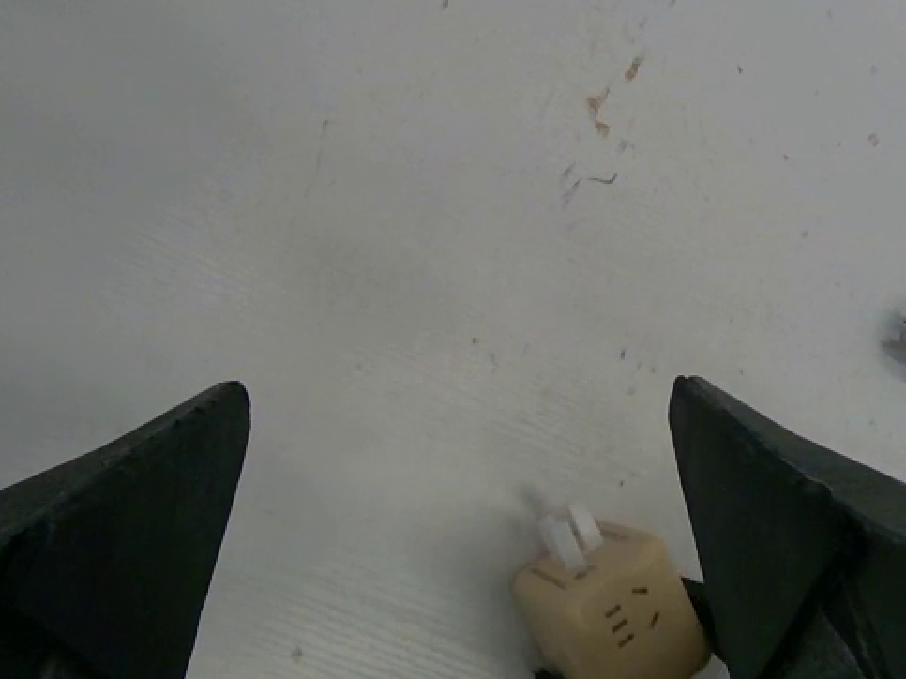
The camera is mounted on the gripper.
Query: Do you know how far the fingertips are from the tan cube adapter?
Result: Around 18.4 cm, I'd say.
